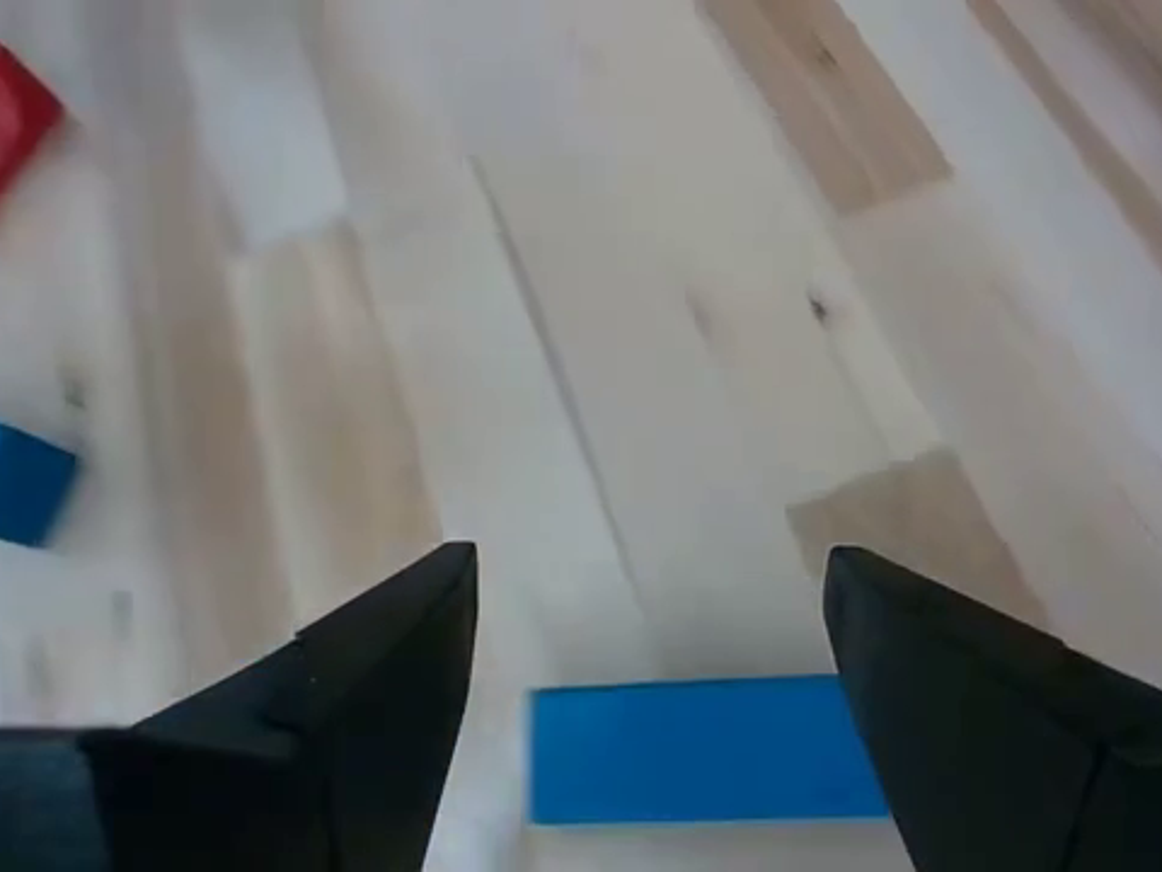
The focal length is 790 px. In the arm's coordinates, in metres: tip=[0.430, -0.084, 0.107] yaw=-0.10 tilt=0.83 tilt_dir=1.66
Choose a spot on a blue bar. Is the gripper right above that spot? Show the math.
Blue bar: pixel (705, 749)
Going straight down, the gripper lands at: (703, 680)
Offset right in the picture ~ 0.000 m
Offset up in the picture ~ -0.015 m
Picture right, in the arm's axes = (cos(yaw), sin(yaw)) = (cos(-0.10), sin(-0.10)) = (0.995, -0.100)
Picture up, in the arm's axes = (-sin(yaw), cos(yaw)) = (0.100, 0.995)
Move = offset right * picture right + offset up * picture up = 0.000 * (0.995, -0.100) + (-0.015) * (0.100, 0.995) = (-0.002, -0.015) m
Target = tip + move = (0.430, -0.084) + (-0.002, -0.015) = (0.428, -0.099) m
Distance to move = sqrt((-0.002)**2 + (-0.015)**2) = 0.015 m
Lined up (within 0.02 m)? 0.015 < 0.02, so yes
